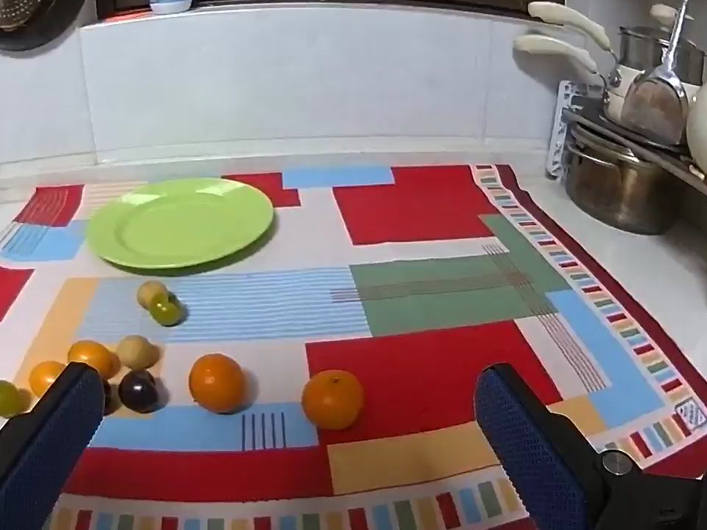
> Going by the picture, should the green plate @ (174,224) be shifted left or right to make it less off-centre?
Right
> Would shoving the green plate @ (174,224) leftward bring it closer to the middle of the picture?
No
